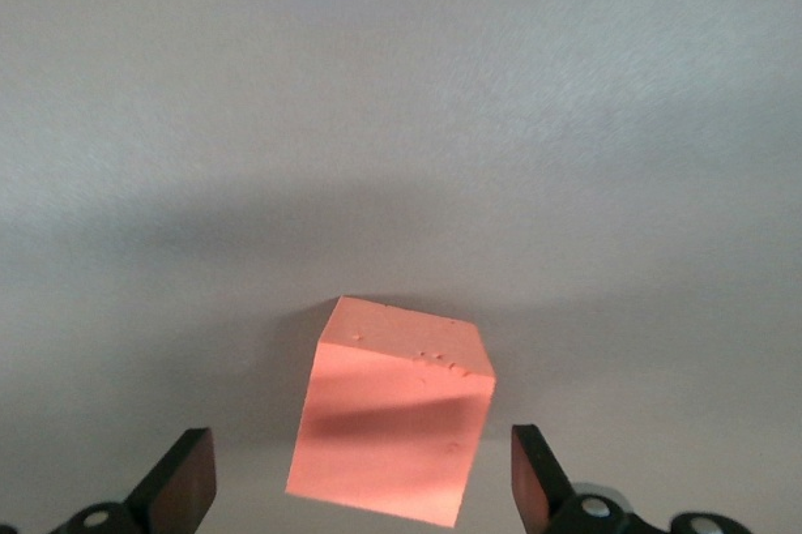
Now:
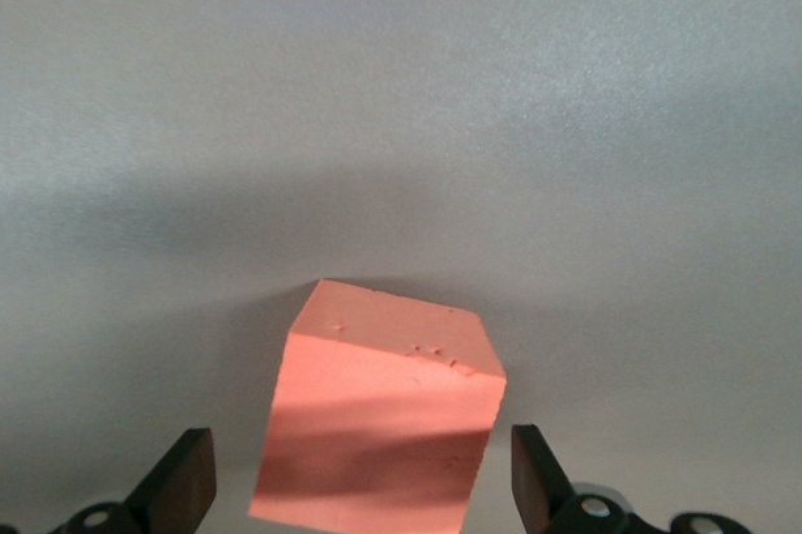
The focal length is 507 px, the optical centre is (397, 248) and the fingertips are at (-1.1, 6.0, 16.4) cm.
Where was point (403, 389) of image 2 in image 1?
[411, 387]
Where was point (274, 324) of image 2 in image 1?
[303, 335]
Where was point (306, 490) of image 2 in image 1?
[331, 472]
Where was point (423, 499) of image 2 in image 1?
[428, 479]
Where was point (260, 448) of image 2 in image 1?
[294, 437]
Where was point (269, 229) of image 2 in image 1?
[291, 247]
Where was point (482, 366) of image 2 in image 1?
[476, 368]
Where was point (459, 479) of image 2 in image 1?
[458, 462]
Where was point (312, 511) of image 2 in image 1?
[337, 489]
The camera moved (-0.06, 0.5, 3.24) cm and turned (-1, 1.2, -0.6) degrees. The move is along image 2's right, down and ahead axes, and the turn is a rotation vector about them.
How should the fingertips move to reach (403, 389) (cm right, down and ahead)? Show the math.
Same point in image 1: (411, 387)
Lens distortion: small, but the parallax is too slight for a reliable depth
Estimated depth ≈ 13.9 cm
Right of the camera = (x − centre x) × depth / focal length = (403 − 397) × 13.9 / 507 = 0.2 cm
Down from the camera = (y − centre y) × depth / focal length = (389 − 248) × 13.9 / 507 = 3.9 cm
From the fingertips = (right, down, depth) − fingertips = (0.2, 3.9, 13.9) − (-1.1, 6.0, 16.4) = (1.3, -2.1, -2.5) cm
Between the fingers? no
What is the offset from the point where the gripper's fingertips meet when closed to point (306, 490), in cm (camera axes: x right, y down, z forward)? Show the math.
Same point in image 1: (331, 472)
Lens distortion: small
With the camera's turn undone = (331, 472) rotated by (1, -1.2, 0.6) degrees = (318, 461)
Disparity in y = 461 − 490 = -29 px
Pixels from centre = 461 − 248 = 213 px
Depth = (focal length × move down − pixels from centre × move ahead) / disparity = (507 × 0.5 − 213 × 3.24) / (-29) = (253.5 − 690.12) / (-29) = -436.62 / (-29) = 15.1 cm
Right of the camera = (x − centre x) × depth / focal length = (306 − 397) × 15.1 / 507 = -2.7 cm
Down from the camera = (y − centre y) × depth / focal length = (490 − 248) × 15.1 / 507 = 7.2 cm
From the fingertips = (right, down, depth) − fingertips = (-2.7, 7.2, 15.1) − (-1.1, 6.0, 16.4) = (-1.6, 1.2, -1.3) cm
Between the fingers? maybe
